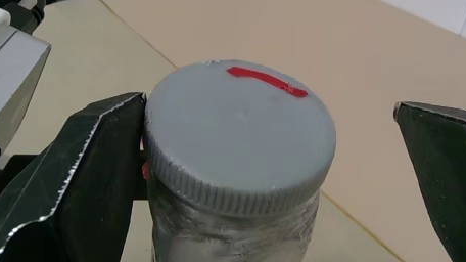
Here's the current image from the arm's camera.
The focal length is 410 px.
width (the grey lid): 4.0 centimetres
